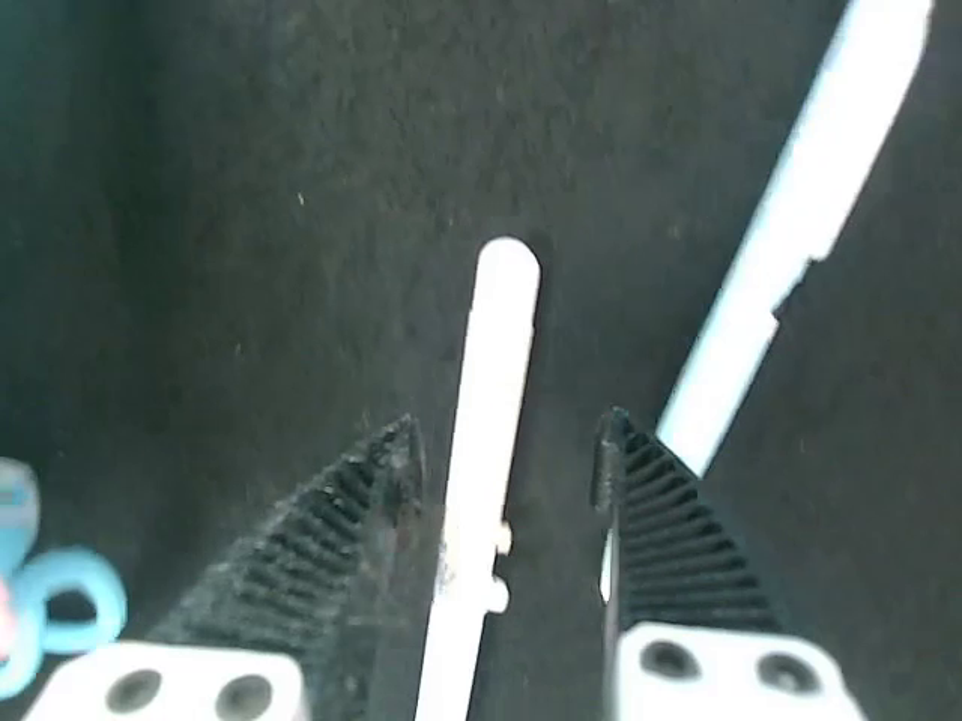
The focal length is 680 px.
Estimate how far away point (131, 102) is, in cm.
13.5
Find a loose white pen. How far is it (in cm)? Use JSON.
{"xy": [489, 377], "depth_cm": 14.4}
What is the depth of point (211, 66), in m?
0.13
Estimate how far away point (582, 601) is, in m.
0.17
